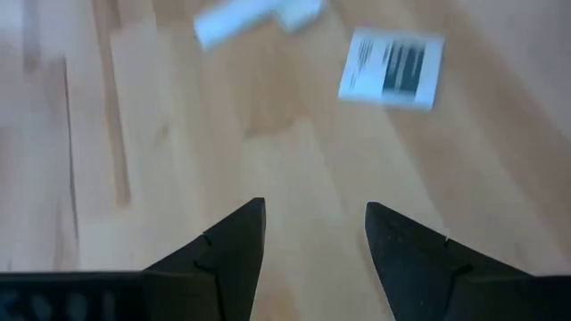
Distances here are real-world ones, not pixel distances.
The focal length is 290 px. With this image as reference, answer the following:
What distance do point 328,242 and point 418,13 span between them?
0.528 ft

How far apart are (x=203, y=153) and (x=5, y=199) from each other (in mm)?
163

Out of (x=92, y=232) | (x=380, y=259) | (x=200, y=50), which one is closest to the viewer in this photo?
(x=380, y=259)

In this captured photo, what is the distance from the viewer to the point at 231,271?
0.073m

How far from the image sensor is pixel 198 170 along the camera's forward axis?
19.2 cm

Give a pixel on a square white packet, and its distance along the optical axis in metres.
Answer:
(393, 69), 0.182 metres

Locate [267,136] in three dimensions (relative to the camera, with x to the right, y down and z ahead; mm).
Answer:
(-13, -17, 188)

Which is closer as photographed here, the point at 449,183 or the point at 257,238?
the point at 257,238

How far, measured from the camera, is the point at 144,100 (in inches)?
8.59

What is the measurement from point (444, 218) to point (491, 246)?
0.082ft

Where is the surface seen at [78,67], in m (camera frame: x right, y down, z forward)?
(-0.178, -0.081, 0.243)

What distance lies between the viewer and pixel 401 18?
193 millimetres

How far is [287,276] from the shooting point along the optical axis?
0.161 metres

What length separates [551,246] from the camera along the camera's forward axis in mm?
140

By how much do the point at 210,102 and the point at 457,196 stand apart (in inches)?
6.56

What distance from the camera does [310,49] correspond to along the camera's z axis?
0.200 m

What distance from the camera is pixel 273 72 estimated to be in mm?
201

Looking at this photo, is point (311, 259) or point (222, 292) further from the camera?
point (311, 259)
